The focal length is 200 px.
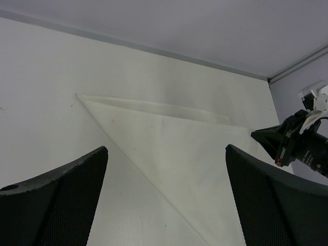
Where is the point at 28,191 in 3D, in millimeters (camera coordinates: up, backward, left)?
(-24, -69, 48)

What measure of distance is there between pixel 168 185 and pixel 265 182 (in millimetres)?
449

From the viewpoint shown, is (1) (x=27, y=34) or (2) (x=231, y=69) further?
(2) (x=231, y=69)

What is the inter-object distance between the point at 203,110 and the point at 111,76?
0.302 metres

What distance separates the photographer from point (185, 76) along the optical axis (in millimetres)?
671

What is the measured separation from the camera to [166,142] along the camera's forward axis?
552 mm

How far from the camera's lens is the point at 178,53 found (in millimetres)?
698

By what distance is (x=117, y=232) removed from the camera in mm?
428

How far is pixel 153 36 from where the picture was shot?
1.999 ft

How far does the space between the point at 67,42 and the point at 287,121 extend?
1.780ft

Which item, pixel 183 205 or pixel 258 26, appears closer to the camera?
pixel 183 205

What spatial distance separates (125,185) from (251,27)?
58.6 centimetres

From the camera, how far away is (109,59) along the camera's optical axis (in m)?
0.560

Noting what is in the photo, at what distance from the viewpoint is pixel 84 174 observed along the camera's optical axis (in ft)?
0.356

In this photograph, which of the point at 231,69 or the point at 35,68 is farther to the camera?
the point at 231,69

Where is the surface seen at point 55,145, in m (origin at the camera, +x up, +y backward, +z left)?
(-0.047, -0.429, 0.239)

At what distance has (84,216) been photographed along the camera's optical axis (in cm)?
10.7

